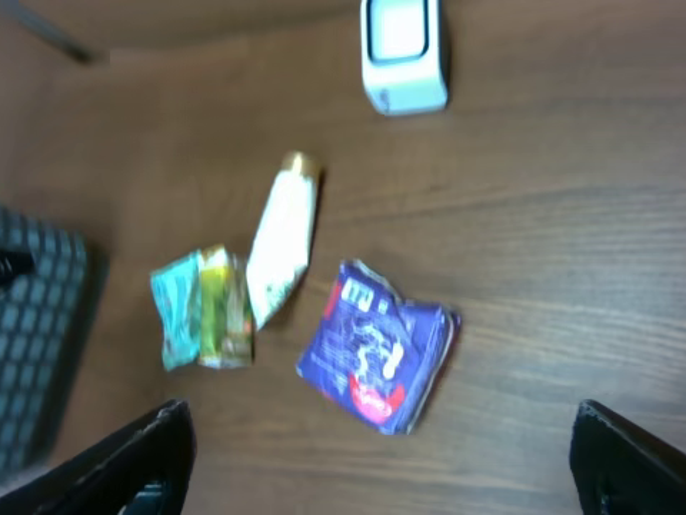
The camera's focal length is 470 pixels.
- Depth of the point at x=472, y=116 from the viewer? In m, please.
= 0.508
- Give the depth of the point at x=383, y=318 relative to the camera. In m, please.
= 0.432
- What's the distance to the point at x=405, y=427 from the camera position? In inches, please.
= 16.4
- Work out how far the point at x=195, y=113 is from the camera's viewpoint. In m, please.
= 0.735
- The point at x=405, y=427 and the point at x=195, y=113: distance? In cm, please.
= 56.8
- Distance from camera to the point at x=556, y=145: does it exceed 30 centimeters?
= yes
